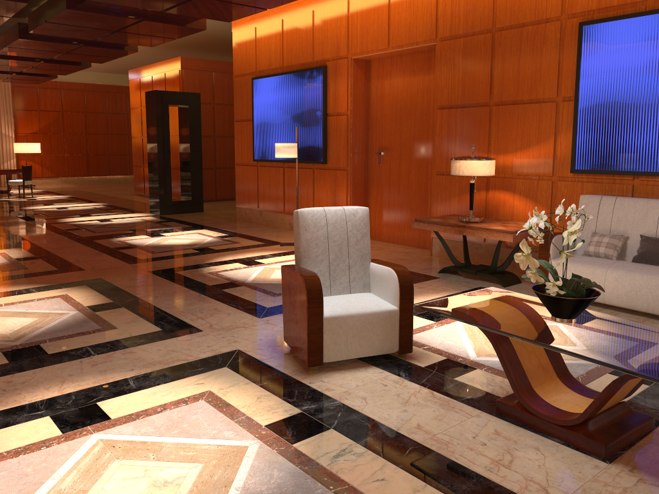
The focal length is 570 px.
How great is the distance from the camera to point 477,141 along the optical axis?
6567mm

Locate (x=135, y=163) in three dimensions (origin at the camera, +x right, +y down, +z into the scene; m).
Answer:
(-5.50, -1.74, 16.17)

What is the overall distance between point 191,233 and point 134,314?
4.55 metres

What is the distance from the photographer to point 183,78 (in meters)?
13.7

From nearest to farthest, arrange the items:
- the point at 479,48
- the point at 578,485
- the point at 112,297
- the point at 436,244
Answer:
the point at 578,485
the point at 112,297
the point at 479,48
the point at 436,244

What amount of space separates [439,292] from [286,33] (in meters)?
5.53

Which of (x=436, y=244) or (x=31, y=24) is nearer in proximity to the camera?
(x=436, y=244)

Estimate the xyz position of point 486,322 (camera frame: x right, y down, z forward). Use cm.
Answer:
(81, 50, 292)

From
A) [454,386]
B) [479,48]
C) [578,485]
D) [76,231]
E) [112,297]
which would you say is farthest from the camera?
[76,231]

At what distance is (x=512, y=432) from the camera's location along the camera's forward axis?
110 inches

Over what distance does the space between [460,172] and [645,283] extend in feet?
6.54

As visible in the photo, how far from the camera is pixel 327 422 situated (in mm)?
2889

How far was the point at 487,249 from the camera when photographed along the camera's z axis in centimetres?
665

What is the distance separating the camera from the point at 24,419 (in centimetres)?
291

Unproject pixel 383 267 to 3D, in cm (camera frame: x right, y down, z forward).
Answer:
(37, 30, 385)

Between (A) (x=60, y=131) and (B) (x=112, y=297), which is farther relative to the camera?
(A) (x=60, y=131)

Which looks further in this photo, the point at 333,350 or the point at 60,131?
the point at 60,131

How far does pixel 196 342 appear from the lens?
4065 millimetres

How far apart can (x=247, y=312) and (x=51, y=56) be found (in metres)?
9.92

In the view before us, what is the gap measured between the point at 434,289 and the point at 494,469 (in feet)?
10.4

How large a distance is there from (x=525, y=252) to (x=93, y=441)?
7.32ft

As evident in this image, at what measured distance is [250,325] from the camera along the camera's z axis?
4463 millimetres

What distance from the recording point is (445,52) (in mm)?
6815
